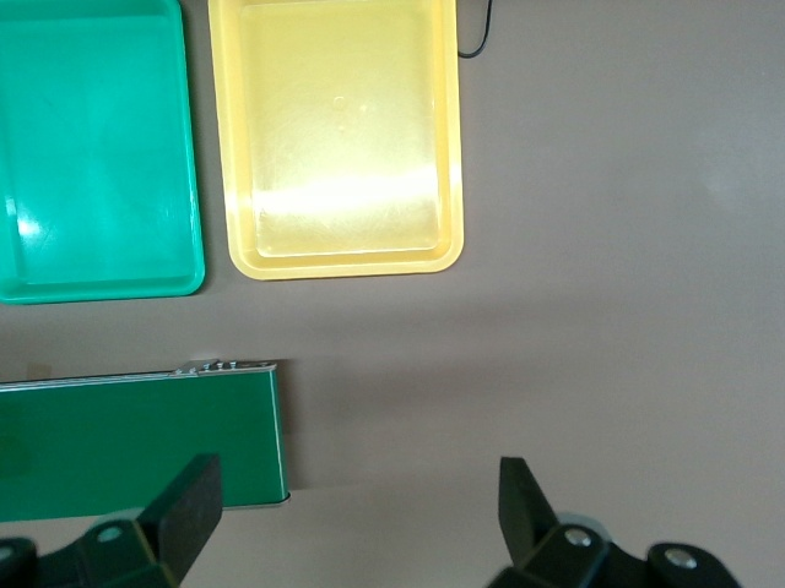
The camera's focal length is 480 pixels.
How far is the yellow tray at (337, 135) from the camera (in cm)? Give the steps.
Actual size ≈ 26.5 cm
Opposite edges: (220, 141), (460, 133)
Apparent size = sqrt((460 - 220)^2 + (141 - 133)^2) = 240 px
Distance = focal length * actual size / apparent size = 480 * 26.5 / 240 = 53.0 cm
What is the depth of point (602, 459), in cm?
59.3
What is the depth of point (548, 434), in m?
0.589
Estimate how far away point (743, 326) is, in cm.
57.6
